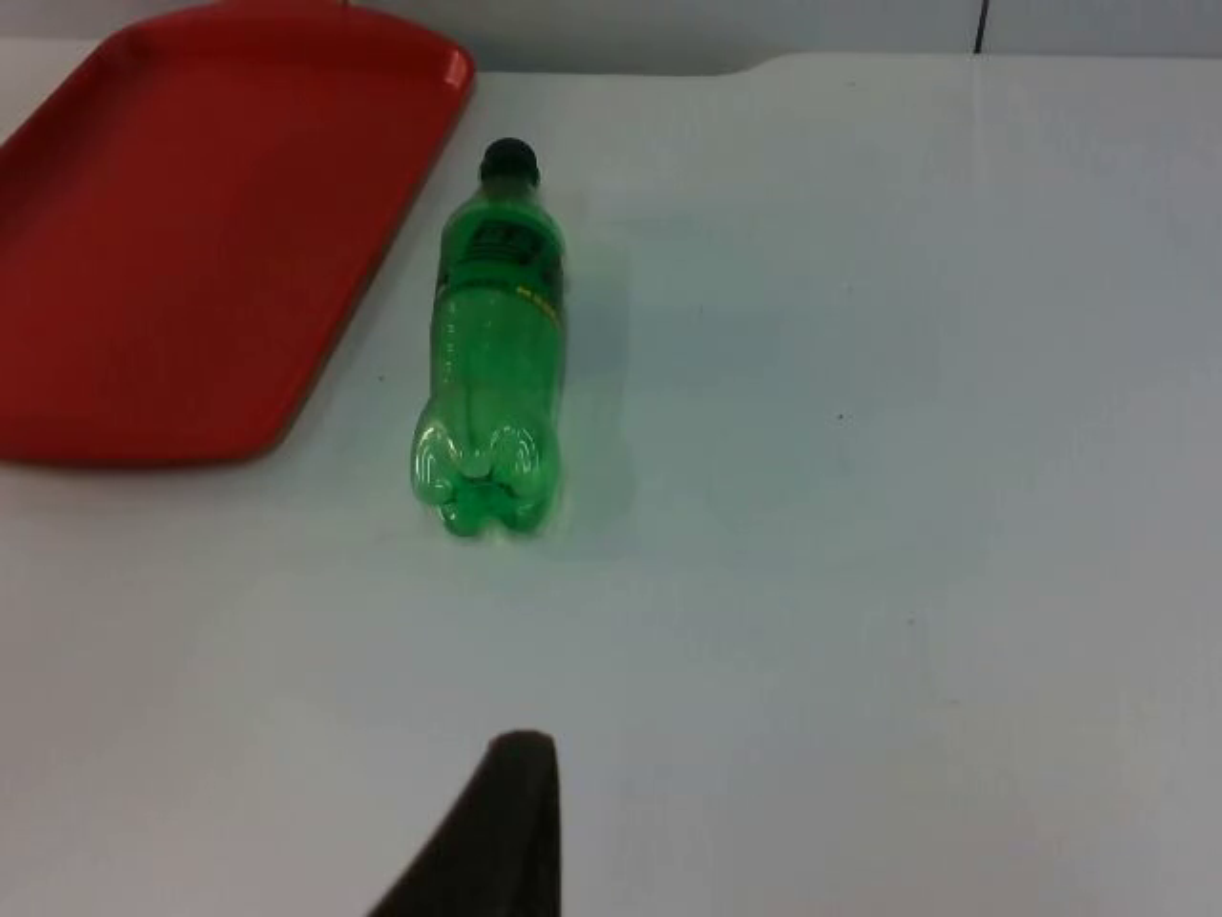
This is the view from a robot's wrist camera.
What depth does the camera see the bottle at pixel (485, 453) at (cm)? 46.0
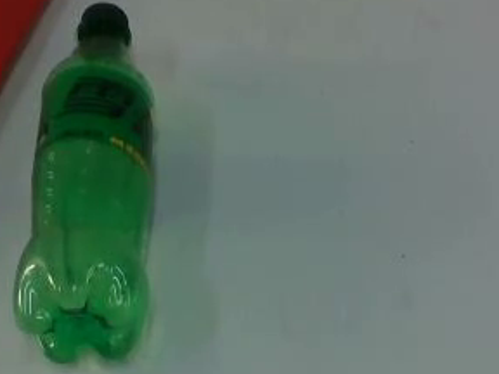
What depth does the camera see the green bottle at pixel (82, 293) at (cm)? 46.0
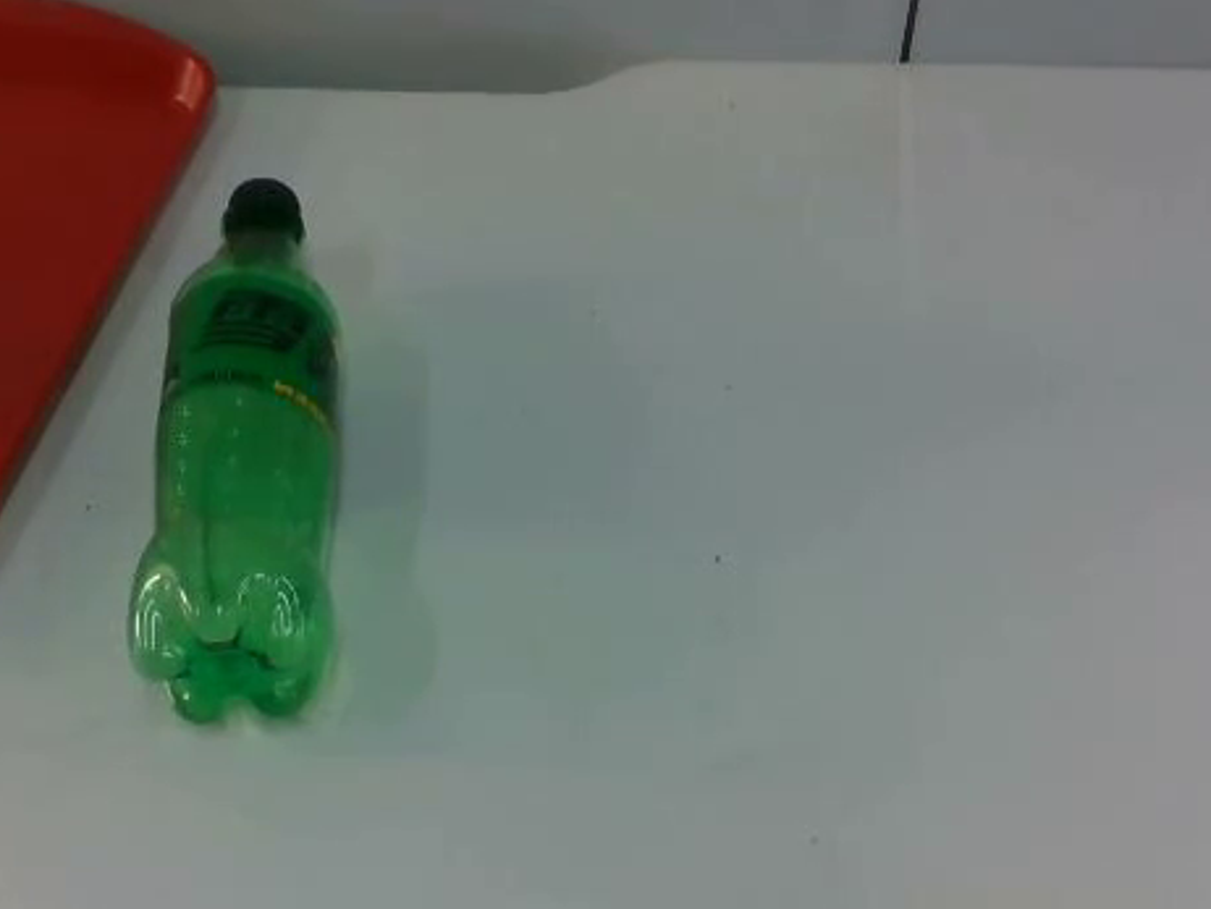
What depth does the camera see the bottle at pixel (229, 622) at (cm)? 46.0
